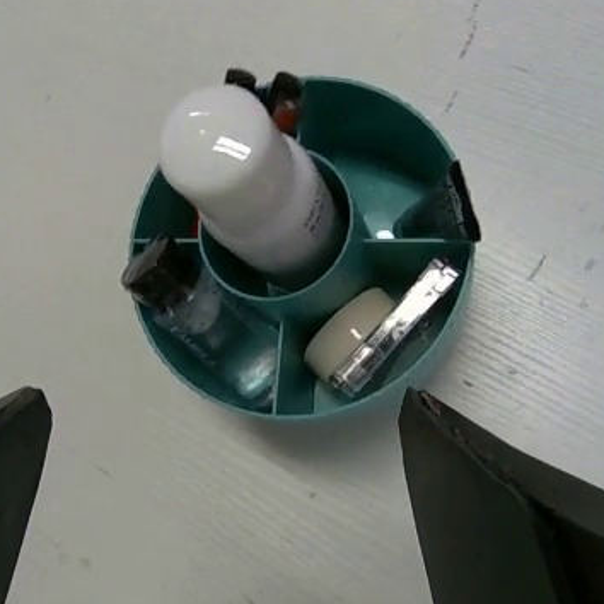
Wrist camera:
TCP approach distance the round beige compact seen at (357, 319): 10.2 cm
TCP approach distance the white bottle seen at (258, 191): 8.0 cm
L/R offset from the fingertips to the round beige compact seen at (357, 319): 5.0 cm to the right
